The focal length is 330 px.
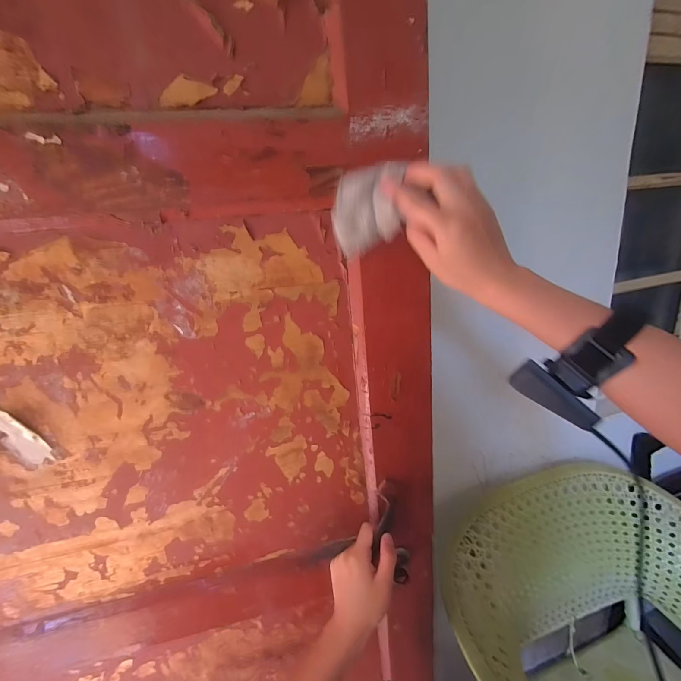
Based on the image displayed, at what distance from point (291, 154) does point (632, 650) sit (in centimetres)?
132.2

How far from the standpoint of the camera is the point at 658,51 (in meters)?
0.794

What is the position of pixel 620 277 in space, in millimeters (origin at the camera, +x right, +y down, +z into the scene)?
(858, -192, 1015)

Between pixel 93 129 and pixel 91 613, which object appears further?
pixel 91 613

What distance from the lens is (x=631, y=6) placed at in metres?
0.629

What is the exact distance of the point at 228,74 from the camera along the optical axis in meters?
0.281

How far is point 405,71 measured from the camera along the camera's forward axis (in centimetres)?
29.7

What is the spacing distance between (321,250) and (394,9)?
20.8 centimetres

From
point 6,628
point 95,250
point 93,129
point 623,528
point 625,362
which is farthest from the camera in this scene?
point 623,528

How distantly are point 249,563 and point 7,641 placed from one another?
0.908 feet

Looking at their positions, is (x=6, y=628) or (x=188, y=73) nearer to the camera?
(x=188, y=73)

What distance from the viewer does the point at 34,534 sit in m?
0.360

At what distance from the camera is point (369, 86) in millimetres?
296

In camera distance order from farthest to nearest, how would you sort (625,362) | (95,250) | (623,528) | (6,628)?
1. (623,528)
2. (6,628)
3. (95,250)
4. (625,362)

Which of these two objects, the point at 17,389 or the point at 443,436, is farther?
the point at 443,436

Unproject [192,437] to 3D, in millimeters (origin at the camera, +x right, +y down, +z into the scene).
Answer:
(-165, 108, 369)

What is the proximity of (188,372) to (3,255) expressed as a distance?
0.590 ft

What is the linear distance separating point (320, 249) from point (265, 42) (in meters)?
0.175

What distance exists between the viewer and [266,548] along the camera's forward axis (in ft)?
1.402

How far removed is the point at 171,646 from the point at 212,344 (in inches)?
16.77

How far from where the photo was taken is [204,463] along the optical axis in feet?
1.245

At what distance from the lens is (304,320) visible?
35.6 cm

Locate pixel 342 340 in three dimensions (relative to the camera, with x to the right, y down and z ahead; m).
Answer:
(0.002, 0.000, 0.370)
